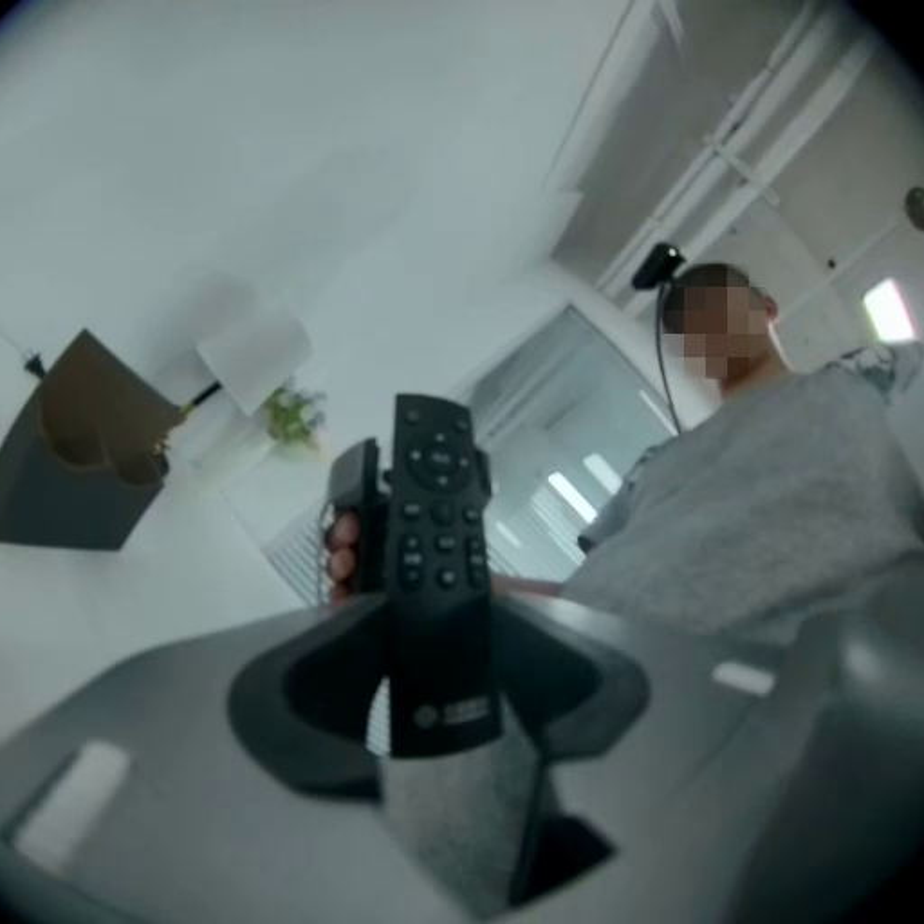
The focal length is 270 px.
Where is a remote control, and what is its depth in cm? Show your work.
Pixel: (439, 526)
Edge pixels: (384, 578), (489, 573)
Apparent span = sqrt((489 - 384)^2 + (578 - 573)^2) = 105 px
Actual span ≈ 4.0 cm
Depth = focal length * actual span / apparent span = 270 * 4.0 / 105 = 10.3 cm
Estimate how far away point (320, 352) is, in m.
0.668
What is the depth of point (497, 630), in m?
0.088
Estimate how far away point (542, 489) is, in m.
2.604
